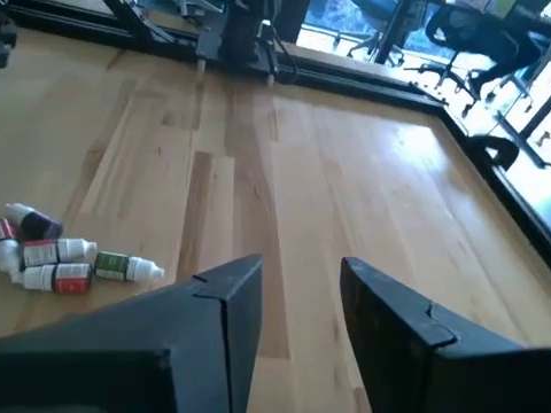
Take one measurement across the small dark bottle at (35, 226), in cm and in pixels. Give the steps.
Physical size ≈ 4.5 cm
Endpoints: (7, 210), (57, 238)
Apparent size = sqrt((57 - 7)^2 + (238 - 210)^2) = 57 px
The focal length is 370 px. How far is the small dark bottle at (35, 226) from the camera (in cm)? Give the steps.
Distance from the camera = focal length * physical size / apparent size = 370 * 4.5 / 57 = 29.2 cm
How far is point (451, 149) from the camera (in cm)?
58.9
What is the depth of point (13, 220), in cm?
27.9
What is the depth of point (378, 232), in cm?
39.9
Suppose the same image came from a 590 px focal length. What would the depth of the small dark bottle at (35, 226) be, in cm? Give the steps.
Distance from the camera = focal length * physical size / apparent size = 590 * 4.5 / 57 = 46.6 cm
